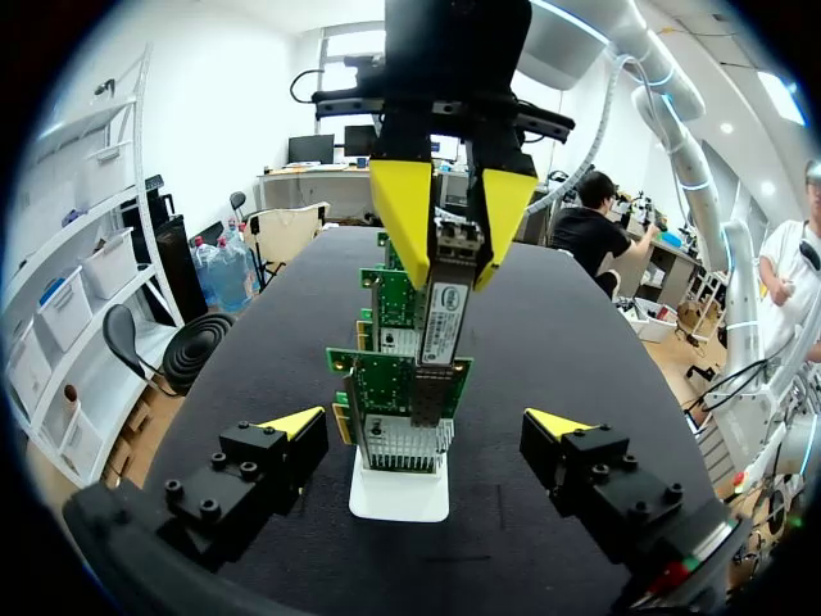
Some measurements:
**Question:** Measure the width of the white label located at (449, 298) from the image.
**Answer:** about 0.5 in

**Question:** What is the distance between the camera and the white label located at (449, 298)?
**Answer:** about 3.6 in

